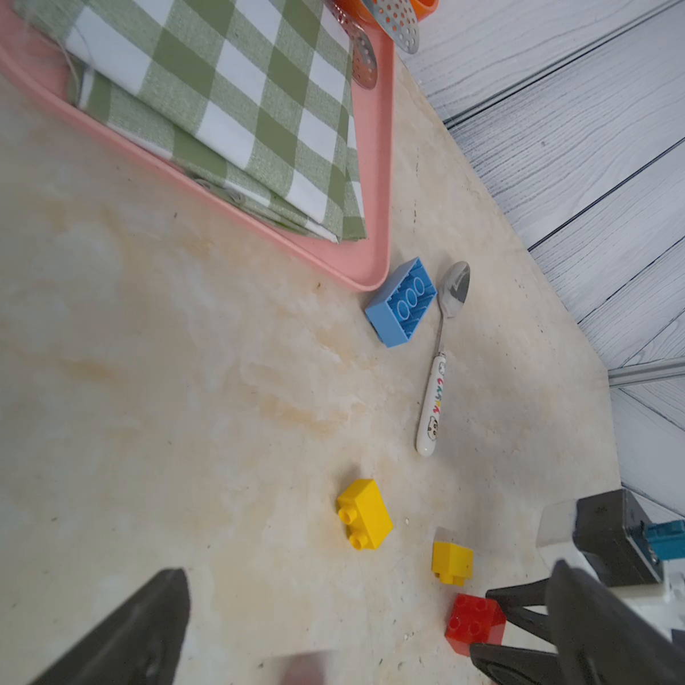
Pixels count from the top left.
Is the yellow brick located at (364, 512)'s width bigger than 1 cm? (yes/no)
Yes

Quick one: depth of the pink tray?
14 cm

